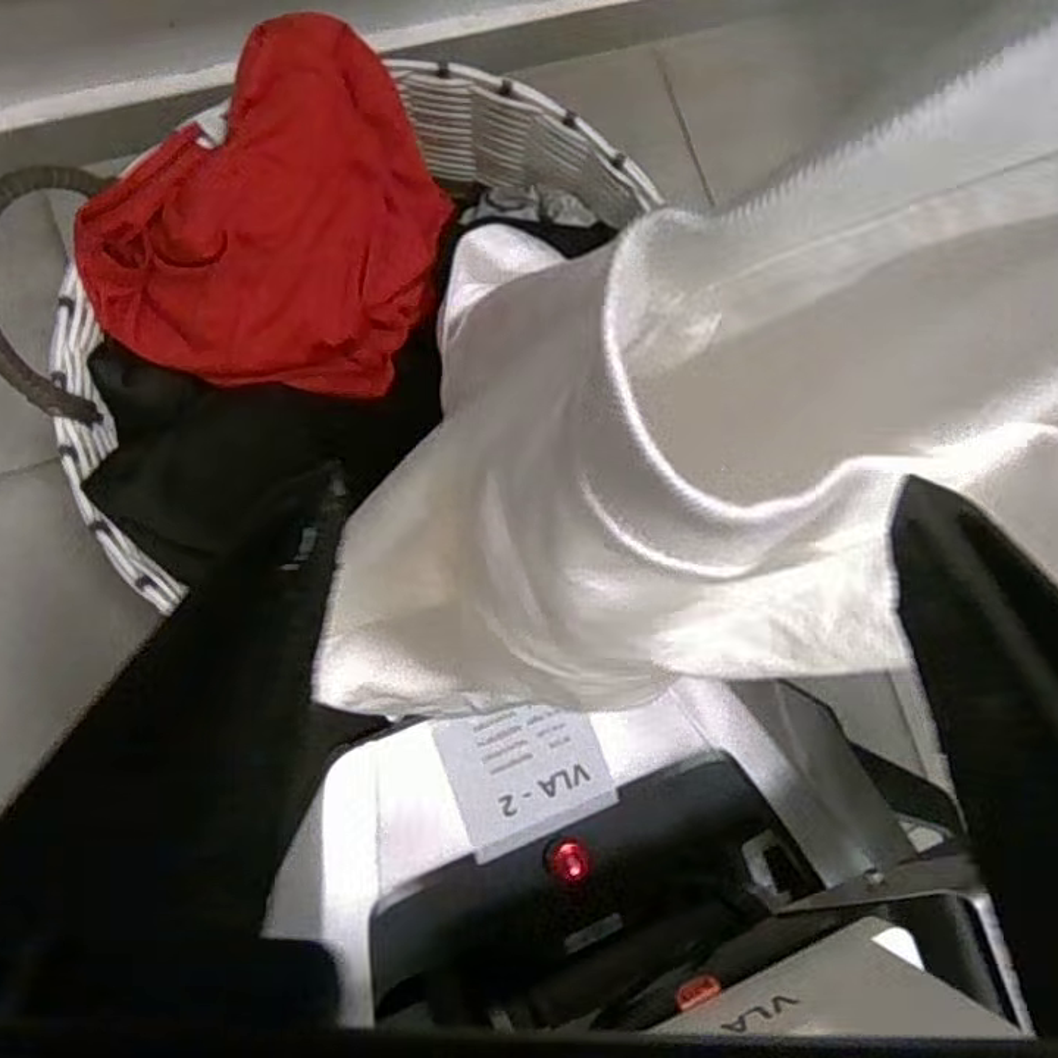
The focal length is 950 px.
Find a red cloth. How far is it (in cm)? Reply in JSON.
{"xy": [256, 244], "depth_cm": 49.3}
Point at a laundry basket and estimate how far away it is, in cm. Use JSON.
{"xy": [497, 137], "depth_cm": 60.2}
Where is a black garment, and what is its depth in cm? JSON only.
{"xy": [216, 443], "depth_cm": 51.8}
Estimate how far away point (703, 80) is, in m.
0.980
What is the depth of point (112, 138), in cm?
81.6
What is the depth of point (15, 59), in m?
0.695
